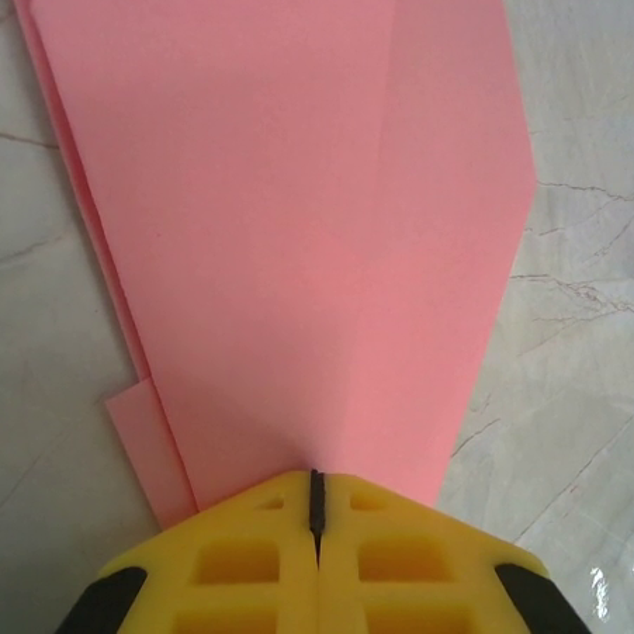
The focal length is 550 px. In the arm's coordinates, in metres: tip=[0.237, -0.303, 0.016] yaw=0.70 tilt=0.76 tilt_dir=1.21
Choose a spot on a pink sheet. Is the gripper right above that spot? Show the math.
Pink sheet: at (297, 148)
Where the gripper would land: (304, 499)
Gap right in the image ≈ -0.002 m
Gap up in the image ≈ 0.059 m
Image right, in the arm's axes = (cos(yaw), sin(yaw)) = (cos(0.70), sin(0.70)) = (0.765, 0.644)
Image up, in the arm's axes = (-sin(yaw), cos(yaw)) = (-0.644, 0.765)
Move = gap right * image right + gap up * image up = -0.002 * (0.765, 0.644) + 0.059 * (-0.644, 0.765) = (-0.040, 0.044) m
Target = tip + move = (0.237, -0.303) + (-0.040, 0.044) = (0.197, -0.259) m
Distance to move = sqrt((-0.040)^2 + 0.044^2) = 0.059 m
Lined up (within 0.02 m)? 0.059 >= 0.02, so no
